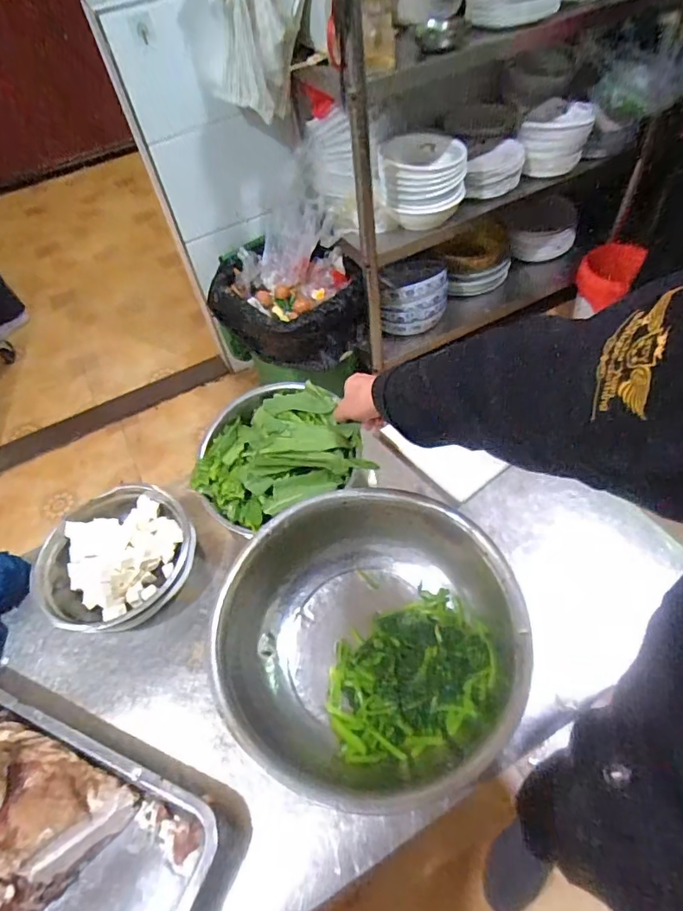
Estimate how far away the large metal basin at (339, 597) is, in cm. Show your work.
Edges: (371, 488), (371, 815)
Physical span ~ 38.8 cm
Apparent span = 815 - 488 = 327 px
Focal length ~ 500 px
Distance from the camera = focal length * physical span / apparent span = 500 * 38.8 / 327 = 59.3 cm
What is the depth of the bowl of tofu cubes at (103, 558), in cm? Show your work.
Edges: (35, 563), (194, 562)
Physical span ~ 22.9 cm
Apparent span = sqrt((194 - 35)**2 + (563 - 562)**2) = 159 px
Distance from the camera = focal length * physical span / apparent span = 500 * 22.9 / 159 = 72.0 cm
